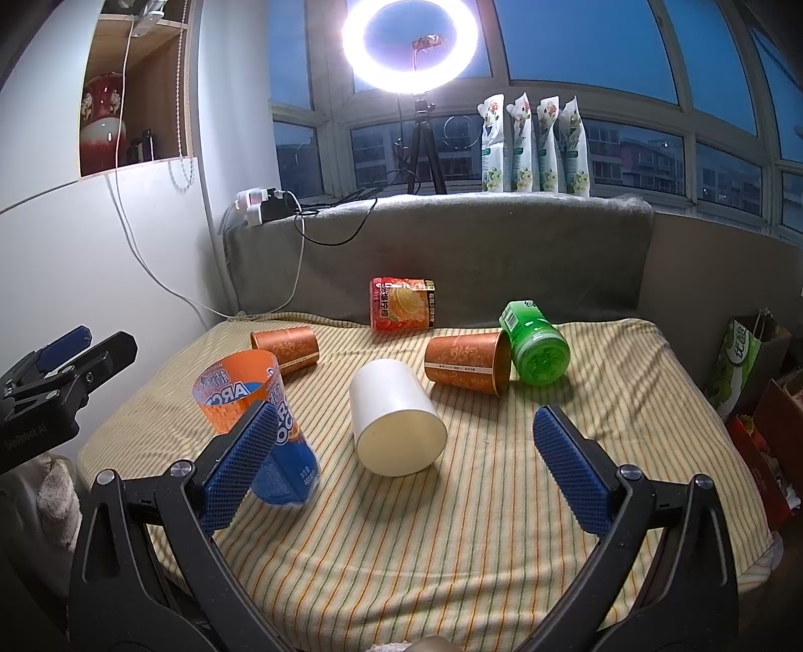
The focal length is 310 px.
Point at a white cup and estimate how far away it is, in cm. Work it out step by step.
Pixel: (396, 427)
Endpoints: (353, 441), (428, 397)
Span in pixels = √((428 - 353)² + (441 - 397)²) = 87 px
True span ≈ 6.7 cm
Distance from the camera = focal length · true span / span in pixels = 310 · 6.7 / 87 = 23.9 cm
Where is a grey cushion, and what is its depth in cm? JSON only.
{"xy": [451, 250], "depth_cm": 48.0}
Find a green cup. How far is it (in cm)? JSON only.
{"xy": [534, 344], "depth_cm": 30.1}
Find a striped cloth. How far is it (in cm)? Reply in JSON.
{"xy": [451, 526], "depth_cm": 18.7}
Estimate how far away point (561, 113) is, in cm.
47.7
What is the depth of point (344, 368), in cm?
40.6
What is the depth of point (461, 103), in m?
0.994
